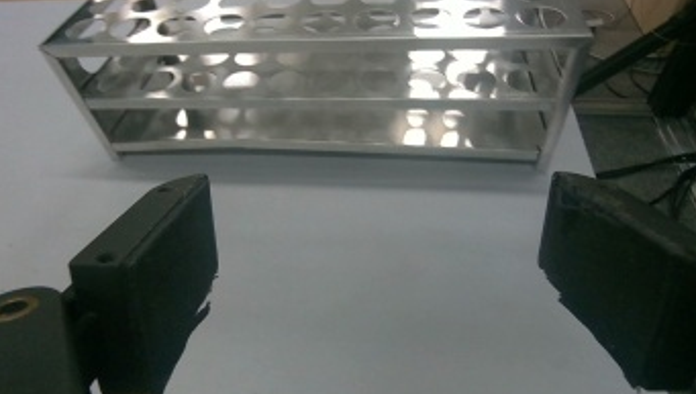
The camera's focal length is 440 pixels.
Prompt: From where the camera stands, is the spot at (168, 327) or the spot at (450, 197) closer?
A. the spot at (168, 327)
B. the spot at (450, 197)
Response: A.

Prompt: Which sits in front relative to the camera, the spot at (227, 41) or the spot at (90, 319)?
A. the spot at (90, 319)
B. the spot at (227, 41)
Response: A.

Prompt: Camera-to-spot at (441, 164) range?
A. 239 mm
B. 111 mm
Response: A.

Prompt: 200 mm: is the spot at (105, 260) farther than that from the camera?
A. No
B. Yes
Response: A.

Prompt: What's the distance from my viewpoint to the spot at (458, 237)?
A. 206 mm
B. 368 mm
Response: A.

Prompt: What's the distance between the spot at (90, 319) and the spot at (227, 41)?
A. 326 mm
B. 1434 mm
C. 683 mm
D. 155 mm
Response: D.

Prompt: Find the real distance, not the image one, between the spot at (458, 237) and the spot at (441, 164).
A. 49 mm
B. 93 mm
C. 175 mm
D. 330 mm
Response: A.

